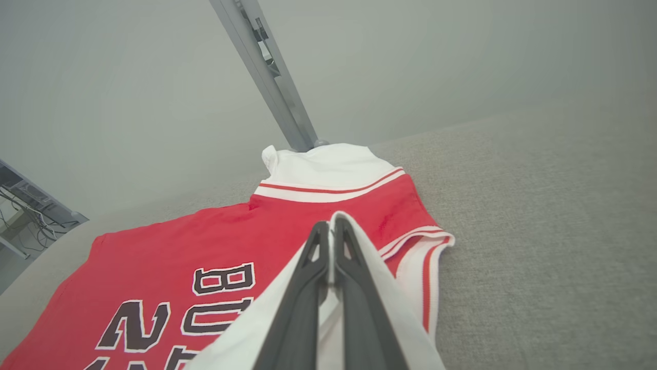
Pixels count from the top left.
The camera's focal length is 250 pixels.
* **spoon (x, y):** Spoon not visible
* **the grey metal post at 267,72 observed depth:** 52.4 cm
